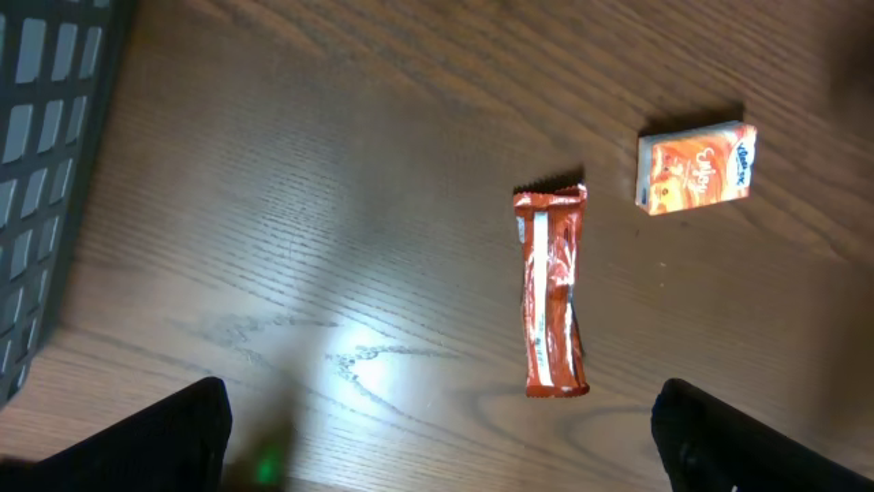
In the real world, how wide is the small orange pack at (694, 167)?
5.4 centimeters

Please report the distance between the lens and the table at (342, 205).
31.4 centimeters

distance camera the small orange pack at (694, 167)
29.8 centimeters

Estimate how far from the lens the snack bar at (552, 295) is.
33.8 centimeters

